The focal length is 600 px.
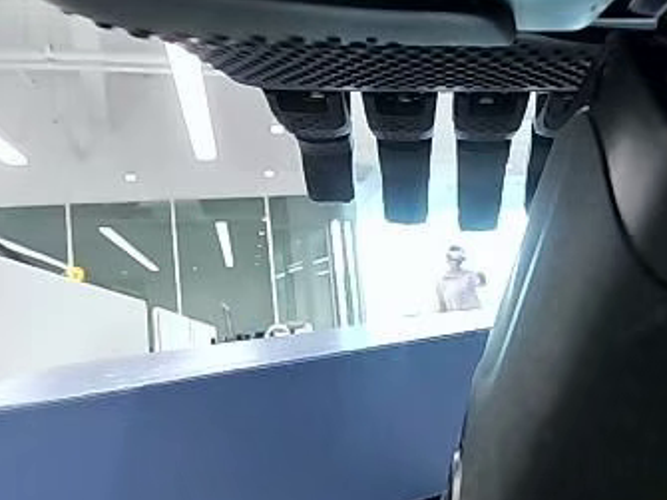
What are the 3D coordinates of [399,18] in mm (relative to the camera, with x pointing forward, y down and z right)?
(64, -25, 7)

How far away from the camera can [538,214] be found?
67mm

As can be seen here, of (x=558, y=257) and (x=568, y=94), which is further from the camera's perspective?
(x=568, y=94)

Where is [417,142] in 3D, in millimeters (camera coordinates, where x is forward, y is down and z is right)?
(141, -25, 20)

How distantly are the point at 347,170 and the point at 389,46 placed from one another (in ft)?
0.225

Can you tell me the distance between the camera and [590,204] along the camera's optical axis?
0.058 meters

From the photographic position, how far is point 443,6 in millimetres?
61

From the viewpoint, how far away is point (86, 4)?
0.065 meters

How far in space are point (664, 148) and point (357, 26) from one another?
0.118ft

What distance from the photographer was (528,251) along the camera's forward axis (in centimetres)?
6.9

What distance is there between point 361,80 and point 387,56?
0.043 ft

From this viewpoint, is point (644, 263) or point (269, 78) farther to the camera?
point (269, 78)

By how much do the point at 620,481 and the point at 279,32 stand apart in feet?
0.208

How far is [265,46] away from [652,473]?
70mm

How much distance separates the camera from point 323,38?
0.246 feet

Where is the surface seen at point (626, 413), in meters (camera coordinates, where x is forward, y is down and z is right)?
(0.061, 0.017, 0.031)

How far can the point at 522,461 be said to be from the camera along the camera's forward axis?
7.2 cm

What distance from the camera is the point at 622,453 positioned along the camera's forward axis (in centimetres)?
6.3

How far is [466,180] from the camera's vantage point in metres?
0.148
